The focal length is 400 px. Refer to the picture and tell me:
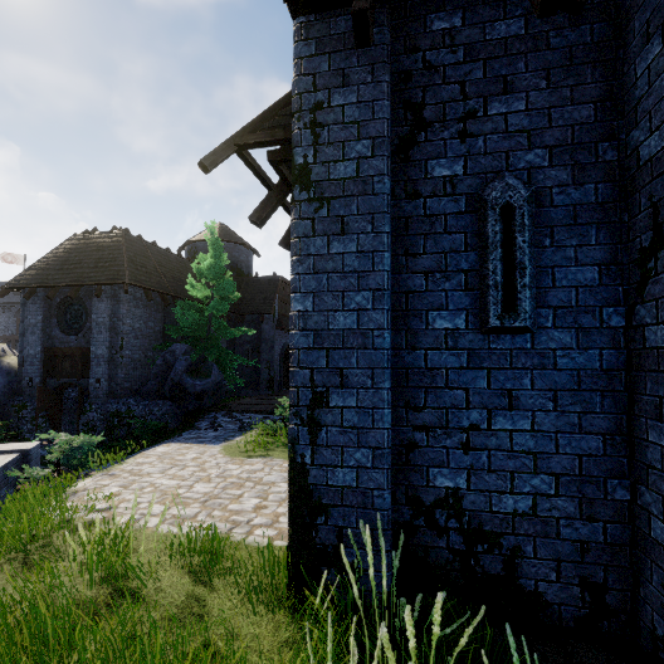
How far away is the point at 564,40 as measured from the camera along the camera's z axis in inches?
153

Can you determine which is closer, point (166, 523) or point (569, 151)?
point (569, 151)

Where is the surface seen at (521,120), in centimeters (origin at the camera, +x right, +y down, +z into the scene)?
(179, -200, 391)

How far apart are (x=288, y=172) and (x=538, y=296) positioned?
11.3ft

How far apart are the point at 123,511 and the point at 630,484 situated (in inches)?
262

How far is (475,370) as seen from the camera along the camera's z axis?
382 centimetres

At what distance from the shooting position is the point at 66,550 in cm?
468

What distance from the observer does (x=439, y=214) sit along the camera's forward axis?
400 centimetres

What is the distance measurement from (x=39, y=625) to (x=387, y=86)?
5705 mm

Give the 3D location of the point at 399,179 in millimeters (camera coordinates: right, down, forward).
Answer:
(671, -1530, 4106)

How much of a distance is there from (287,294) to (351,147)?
29263mm

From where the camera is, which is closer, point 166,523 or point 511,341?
point 511,341

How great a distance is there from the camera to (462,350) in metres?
3.86

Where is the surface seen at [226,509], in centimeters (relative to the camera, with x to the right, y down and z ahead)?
(-168, 284, 630)

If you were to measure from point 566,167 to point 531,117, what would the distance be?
1.94 ft

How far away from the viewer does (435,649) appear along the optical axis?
288 cm

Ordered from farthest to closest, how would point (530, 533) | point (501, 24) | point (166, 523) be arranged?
point (166, 523) → point (501, 24) → point (530, 533)

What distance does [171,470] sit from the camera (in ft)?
28.1

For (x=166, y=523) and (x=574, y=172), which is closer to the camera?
(x=574, y=172)

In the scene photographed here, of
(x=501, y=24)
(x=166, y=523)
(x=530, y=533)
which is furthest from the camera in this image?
(x=166, y=523)

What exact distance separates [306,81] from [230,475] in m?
7.13

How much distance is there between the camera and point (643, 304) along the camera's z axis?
336 centimetres

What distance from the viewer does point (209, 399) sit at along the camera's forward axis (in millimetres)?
19421
